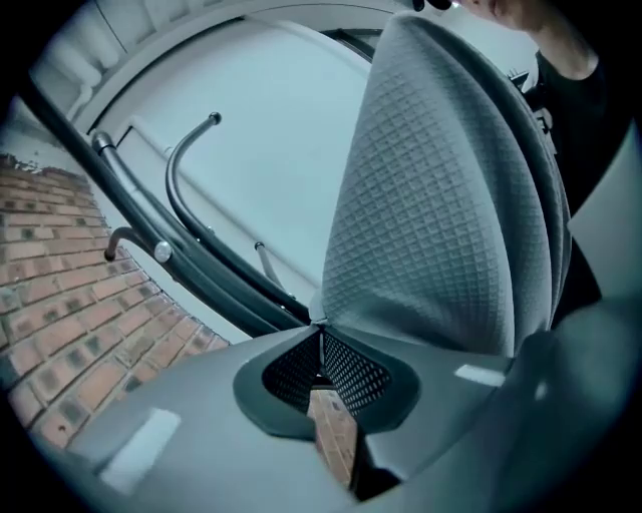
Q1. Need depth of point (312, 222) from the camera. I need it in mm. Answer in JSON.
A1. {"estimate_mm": 502}

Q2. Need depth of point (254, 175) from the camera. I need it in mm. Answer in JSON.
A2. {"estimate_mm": 439}

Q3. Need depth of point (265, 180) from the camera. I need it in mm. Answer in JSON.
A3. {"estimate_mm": 450}

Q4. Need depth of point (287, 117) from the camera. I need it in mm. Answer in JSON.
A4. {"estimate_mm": 444}

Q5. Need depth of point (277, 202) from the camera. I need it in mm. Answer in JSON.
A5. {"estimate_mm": 467}

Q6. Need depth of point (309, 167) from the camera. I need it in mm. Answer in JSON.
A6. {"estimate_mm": 483}

